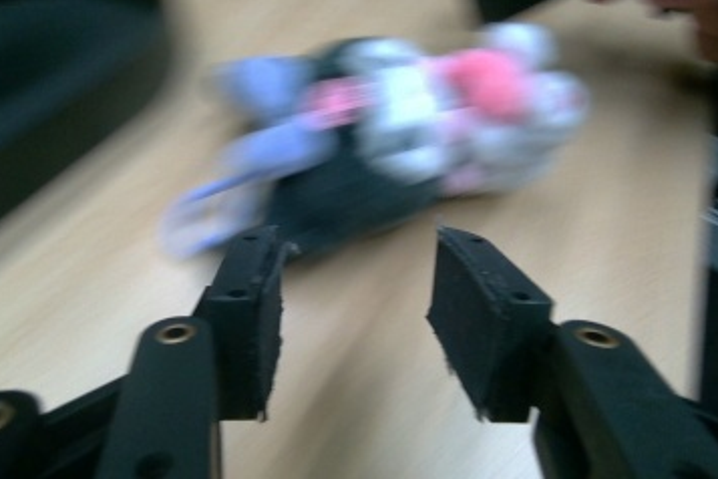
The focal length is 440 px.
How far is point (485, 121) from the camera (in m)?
0.145
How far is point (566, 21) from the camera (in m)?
0.261
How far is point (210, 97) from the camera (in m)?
0.209
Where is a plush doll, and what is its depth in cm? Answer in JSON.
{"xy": [395, 127], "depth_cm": 13.7}
